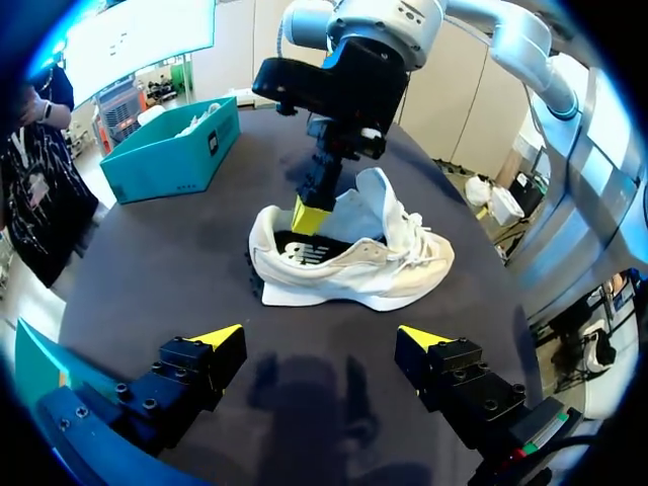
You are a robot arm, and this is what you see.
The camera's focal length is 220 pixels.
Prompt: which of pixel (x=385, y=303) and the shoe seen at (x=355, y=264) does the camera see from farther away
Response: Pixel (x=385, y=303).

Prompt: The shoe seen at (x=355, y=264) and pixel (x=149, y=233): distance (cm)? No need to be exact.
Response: 40 cm.

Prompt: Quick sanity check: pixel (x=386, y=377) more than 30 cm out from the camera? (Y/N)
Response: N.

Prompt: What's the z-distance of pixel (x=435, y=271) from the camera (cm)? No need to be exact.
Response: 25 cm.

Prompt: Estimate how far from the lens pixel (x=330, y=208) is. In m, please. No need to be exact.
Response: 0.18 m.

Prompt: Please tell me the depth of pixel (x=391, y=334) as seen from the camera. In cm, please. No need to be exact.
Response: 25 cm.

